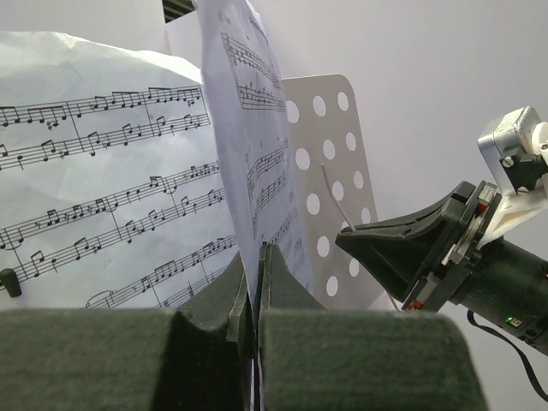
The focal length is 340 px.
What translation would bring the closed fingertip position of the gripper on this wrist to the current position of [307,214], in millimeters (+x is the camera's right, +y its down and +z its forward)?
(35, -14, 158)

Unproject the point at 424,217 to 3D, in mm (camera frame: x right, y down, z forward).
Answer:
(118, 6, 267)

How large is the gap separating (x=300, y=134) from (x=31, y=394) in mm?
300

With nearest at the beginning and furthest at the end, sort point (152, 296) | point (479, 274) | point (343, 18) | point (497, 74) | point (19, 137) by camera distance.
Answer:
point (19, 137)
point (152, 296)
point (479, 274)
point (497, 74)
point (343, 18)

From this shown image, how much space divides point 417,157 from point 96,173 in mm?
473

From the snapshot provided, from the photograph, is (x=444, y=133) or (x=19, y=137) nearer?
(x=19, y=137)

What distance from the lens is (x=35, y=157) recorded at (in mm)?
158

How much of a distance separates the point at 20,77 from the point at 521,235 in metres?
0.563

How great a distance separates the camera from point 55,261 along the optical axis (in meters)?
0.161

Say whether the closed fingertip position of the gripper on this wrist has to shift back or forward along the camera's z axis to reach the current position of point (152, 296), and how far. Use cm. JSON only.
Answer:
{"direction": "forward", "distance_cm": 4.7}

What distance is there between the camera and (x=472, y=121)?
19.15 inches

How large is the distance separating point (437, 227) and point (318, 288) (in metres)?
0.124

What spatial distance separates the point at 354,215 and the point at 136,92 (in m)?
0.251

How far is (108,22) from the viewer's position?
55.1cm

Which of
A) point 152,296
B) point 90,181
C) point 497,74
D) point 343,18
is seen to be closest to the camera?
point 90,181

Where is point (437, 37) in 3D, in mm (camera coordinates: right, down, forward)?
(238, -256, 492)

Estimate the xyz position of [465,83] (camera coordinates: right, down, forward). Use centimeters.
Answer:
(27.5, -18.4, 48.5)

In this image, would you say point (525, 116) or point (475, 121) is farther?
point (475, 121)

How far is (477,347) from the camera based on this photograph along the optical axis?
597 millimetres

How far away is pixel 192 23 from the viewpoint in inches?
25.55

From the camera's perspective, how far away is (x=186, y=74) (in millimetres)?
208

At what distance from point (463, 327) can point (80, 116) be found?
0.666 m

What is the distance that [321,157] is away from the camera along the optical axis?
0.333 meters

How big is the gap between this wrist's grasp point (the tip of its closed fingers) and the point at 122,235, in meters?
0.087

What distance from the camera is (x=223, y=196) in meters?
0.235

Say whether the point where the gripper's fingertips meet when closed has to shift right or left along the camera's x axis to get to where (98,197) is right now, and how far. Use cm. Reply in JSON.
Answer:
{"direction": "left", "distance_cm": 8.8}

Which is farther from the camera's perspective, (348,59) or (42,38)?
(348,59)
